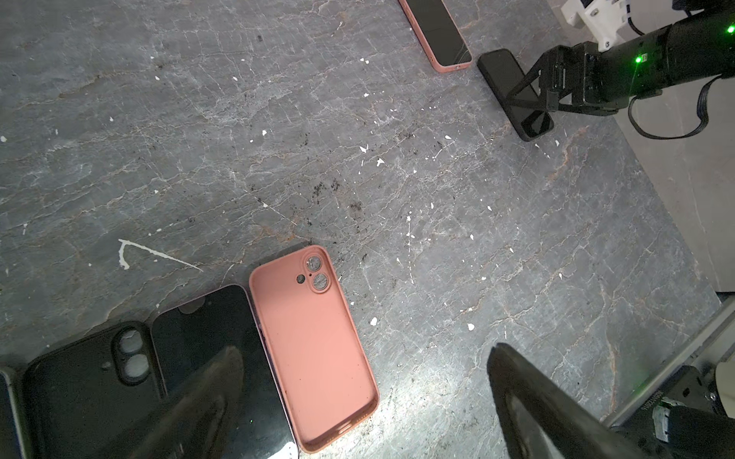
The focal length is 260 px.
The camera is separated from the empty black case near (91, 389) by 0.184 m.
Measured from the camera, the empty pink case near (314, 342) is 0.234 m away.
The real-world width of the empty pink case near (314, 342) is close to 0.078 m.
